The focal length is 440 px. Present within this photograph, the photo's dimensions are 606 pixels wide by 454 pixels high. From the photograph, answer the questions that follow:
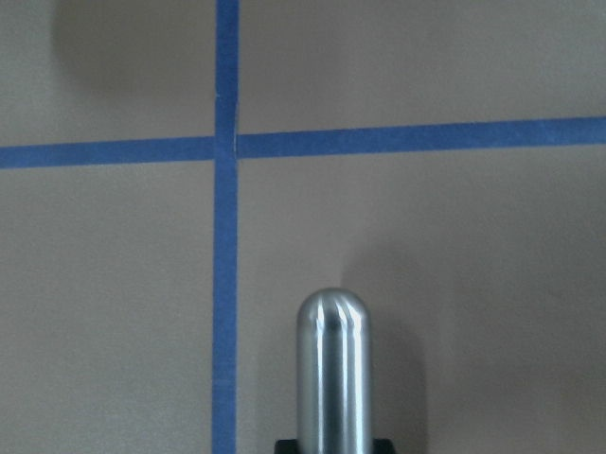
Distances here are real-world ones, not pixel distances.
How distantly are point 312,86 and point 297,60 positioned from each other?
1.3 cm

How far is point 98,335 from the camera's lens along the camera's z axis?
0.182m

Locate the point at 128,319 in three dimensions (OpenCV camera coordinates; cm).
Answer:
(-7.2, 3.7, 18.1)

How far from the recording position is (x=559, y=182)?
0.156 metres

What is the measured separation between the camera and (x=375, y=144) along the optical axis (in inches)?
6.59

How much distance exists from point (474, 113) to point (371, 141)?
39mm

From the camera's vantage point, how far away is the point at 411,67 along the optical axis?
0.547 ft

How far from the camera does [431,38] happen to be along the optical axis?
16.6 cm

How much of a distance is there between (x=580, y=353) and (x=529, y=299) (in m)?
0.025

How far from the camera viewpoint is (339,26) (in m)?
0.172

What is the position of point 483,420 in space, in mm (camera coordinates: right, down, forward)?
(64, 68, 156)

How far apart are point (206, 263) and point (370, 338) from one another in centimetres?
7.1

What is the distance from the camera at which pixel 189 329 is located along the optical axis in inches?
6.93

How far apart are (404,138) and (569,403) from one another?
0.110 meters

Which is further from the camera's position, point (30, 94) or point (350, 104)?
point (30, 94)

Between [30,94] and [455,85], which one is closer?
[455,85]

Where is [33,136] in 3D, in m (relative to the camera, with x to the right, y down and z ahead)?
(-0.118, -0.041, 0.192)

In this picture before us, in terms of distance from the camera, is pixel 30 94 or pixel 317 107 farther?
pixel 30 94

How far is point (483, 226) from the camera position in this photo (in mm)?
160

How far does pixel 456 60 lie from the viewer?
6.46 inches

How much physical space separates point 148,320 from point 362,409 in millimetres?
93
